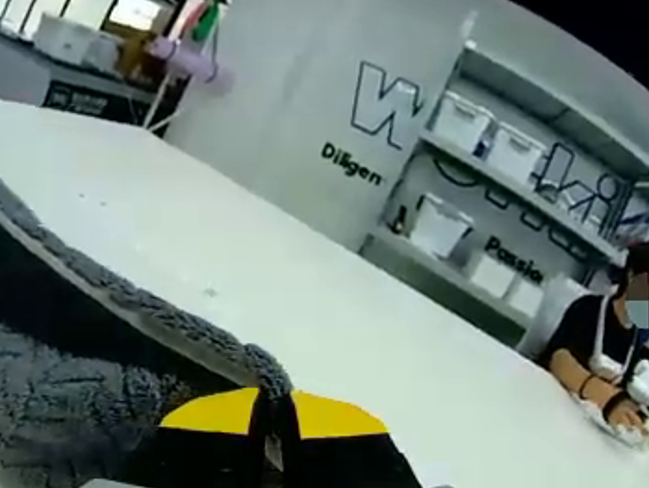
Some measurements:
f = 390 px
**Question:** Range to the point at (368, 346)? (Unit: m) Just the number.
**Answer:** 0.51

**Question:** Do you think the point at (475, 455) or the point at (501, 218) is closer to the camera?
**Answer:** point at (475, 455)

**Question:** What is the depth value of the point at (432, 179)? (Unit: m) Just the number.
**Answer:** 2.50

